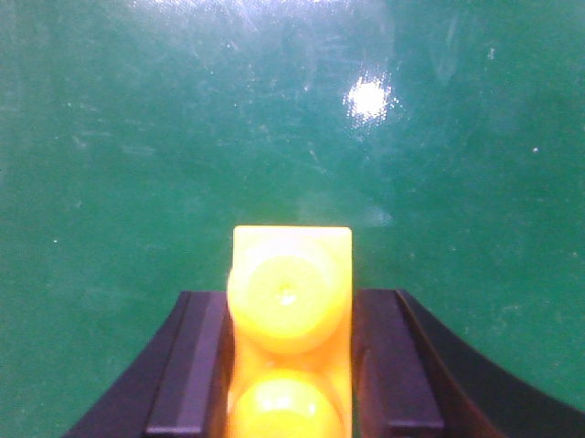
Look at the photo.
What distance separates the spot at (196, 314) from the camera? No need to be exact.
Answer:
10 cm
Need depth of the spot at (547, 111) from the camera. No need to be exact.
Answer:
18 cm
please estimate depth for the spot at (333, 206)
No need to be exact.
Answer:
16 cm
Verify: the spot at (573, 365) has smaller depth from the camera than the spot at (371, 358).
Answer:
nope
